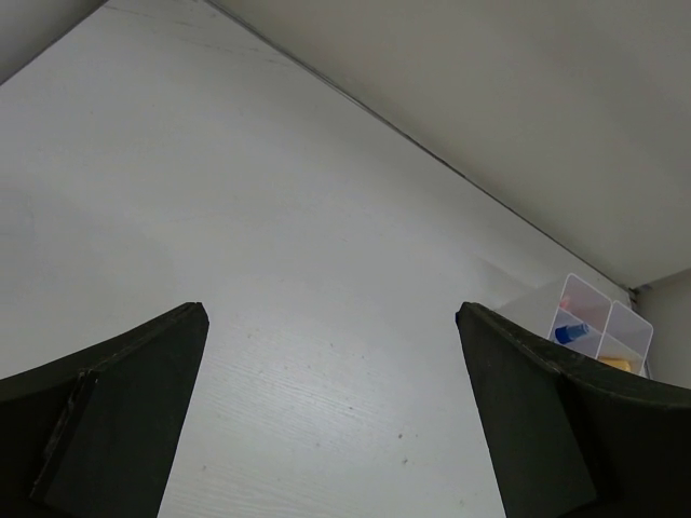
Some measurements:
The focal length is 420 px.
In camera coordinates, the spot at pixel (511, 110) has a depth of 0.68 m.
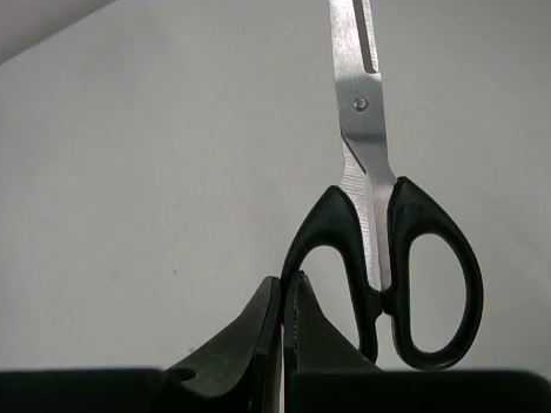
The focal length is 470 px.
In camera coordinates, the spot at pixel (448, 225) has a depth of 0.14 m.
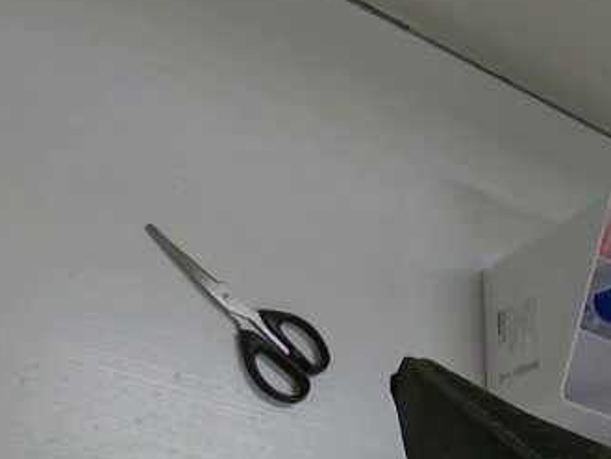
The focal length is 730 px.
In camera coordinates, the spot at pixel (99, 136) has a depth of 0.50 m.
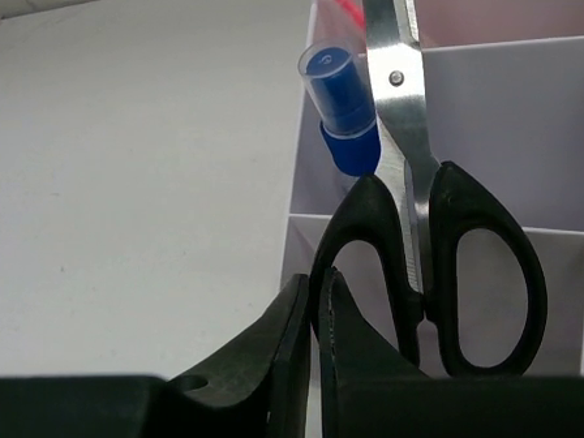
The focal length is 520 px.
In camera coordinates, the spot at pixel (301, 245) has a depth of 0.18 m.
